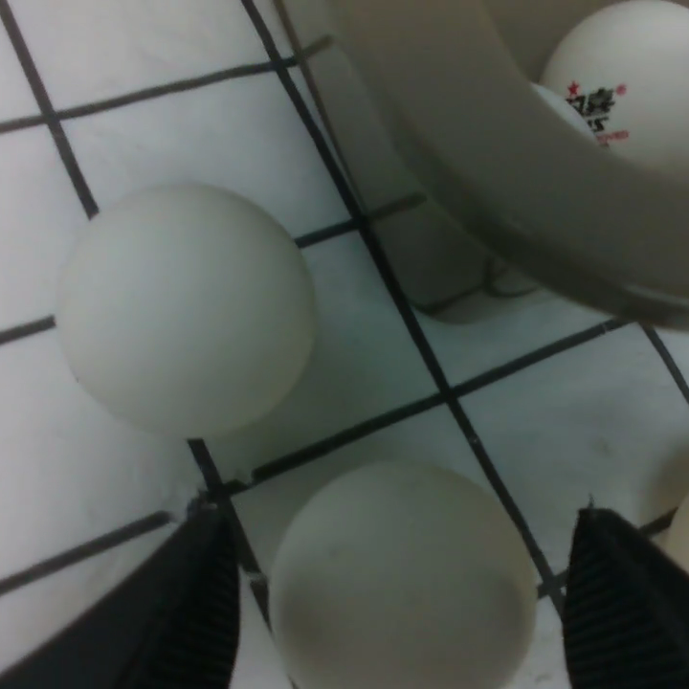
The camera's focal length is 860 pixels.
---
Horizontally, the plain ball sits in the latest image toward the left.
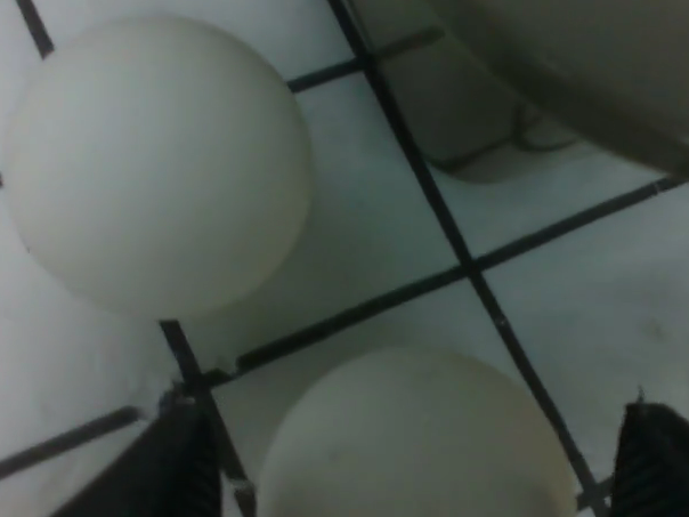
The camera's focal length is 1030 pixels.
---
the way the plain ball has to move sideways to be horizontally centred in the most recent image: right.
